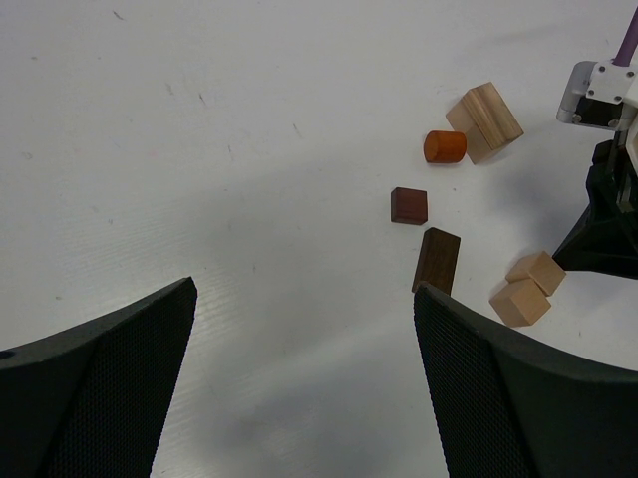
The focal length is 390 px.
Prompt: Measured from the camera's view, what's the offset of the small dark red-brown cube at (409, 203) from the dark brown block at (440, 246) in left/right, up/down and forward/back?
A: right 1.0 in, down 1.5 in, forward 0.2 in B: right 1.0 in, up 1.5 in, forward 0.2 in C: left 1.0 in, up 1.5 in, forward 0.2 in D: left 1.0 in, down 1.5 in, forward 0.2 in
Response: C

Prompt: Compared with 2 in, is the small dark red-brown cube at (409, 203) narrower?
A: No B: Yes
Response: B

